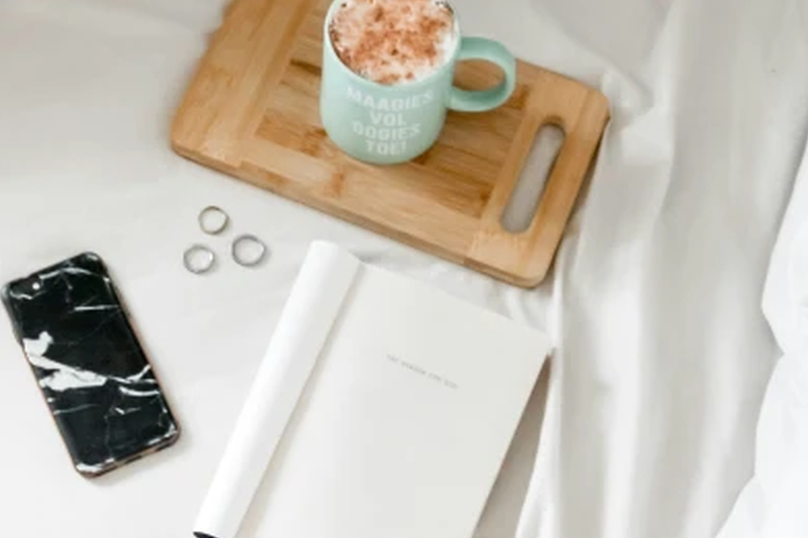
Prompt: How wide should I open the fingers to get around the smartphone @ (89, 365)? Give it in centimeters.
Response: 6.8 centimeters.

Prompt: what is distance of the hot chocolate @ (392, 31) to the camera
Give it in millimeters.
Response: 1261 millimeters.

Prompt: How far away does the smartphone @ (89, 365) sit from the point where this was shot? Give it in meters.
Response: 1.258 meters.

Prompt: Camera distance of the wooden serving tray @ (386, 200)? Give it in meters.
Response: 1.320 meters.

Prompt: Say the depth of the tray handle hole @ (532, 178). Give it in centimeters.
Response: 134.4 centimeters.

